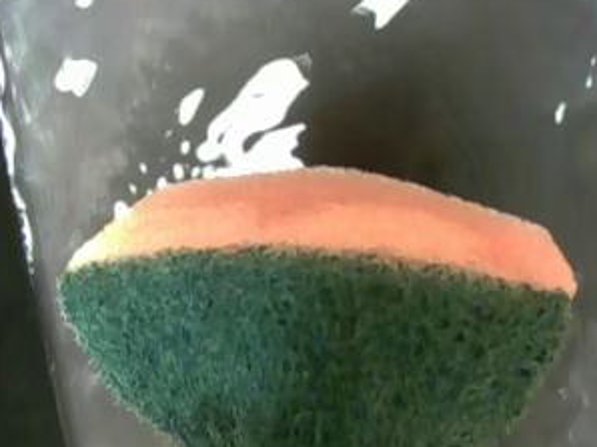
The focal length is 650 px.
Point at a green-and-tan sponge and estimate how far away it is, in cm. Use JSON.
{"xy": [333, 363], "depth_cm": 7.0}
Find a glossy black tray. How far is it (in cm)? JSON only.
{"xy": [497, 99], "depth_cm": 16.5}
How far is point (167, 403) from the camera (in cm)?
7.6
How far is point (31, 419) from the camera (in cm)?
18.6
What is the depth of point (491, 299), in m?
0.072
